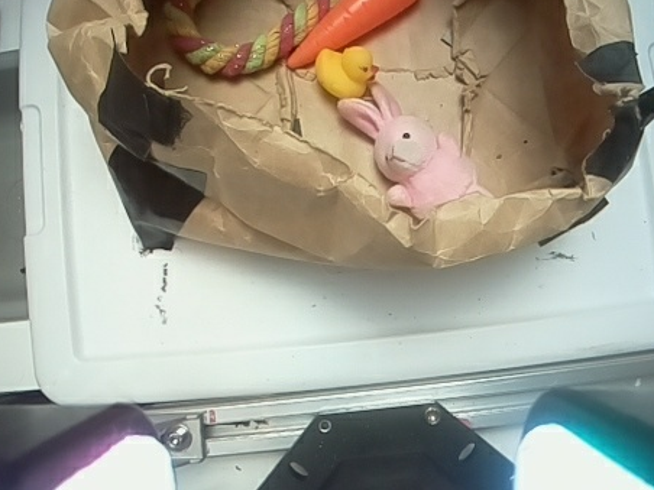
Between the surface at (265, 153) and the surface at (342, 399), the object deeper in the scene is the surface at (342, 399).
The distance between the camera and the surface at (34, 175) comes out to 0.296 m.
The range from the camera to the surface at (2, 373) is 0.287 m.
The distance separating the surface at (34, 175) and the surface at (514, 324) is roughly 0.310 m.
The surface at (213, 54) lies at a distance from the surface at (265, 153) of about 0.148 m.
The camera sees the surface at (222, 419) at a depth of 0.276 m.
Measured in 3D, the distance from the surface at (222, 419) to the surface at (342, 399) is 0.072 m.
